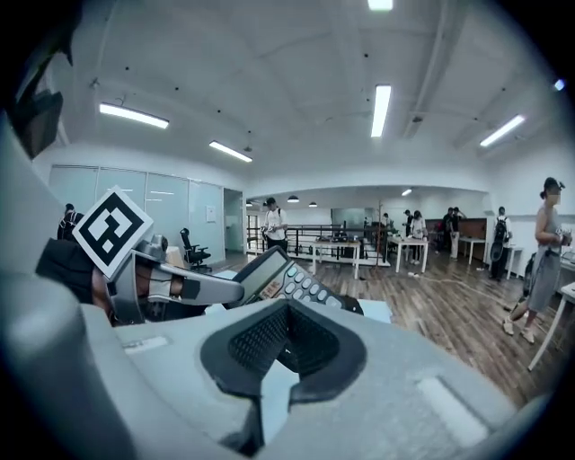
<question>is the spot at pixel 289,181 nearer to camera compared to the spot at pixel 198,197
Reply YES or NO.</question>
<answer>NO.</answer>
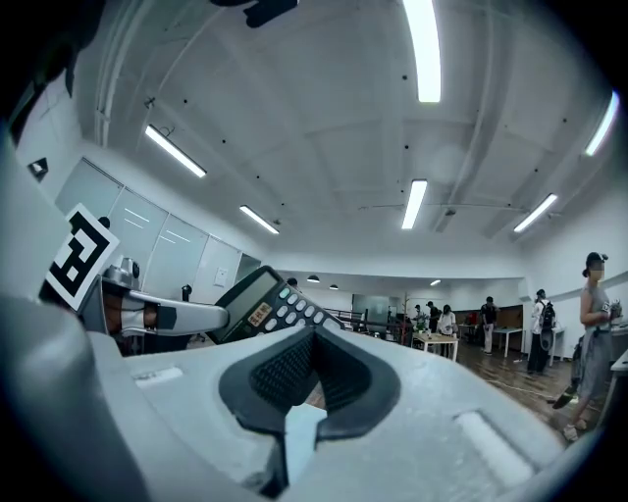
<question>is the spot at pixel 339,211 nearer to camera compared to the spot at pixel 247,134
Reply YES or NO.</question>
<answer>NO.</answer>
